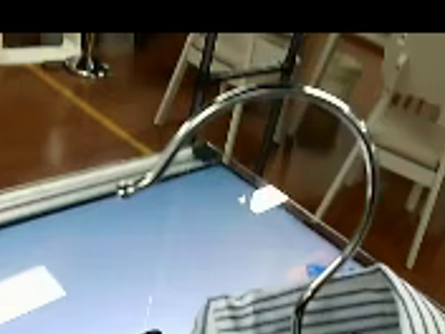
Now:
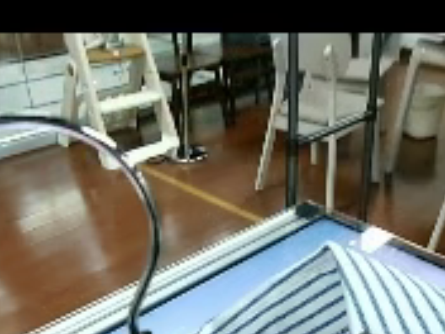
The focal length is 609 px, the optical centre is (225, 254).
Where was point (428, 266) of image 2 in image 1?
[314, 235]
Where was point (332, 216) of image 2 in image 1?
[230, 165]
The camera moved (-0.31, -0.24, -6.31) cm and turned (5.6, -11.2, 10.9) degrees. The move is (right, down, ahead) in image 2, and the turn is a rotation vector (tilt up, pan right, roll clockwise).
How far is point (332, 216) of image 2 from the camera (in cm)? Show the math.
Match in image 1: (230, 165)
Lens distortion: small
Without the rotation = (230, 165) rotated by (-5.6, 11.2, -10.9) degrees = (338, 213)
Parallax in x = 338 - 332 = 6 px, too small to triangulate
Estimated depth: about 105.9 cm
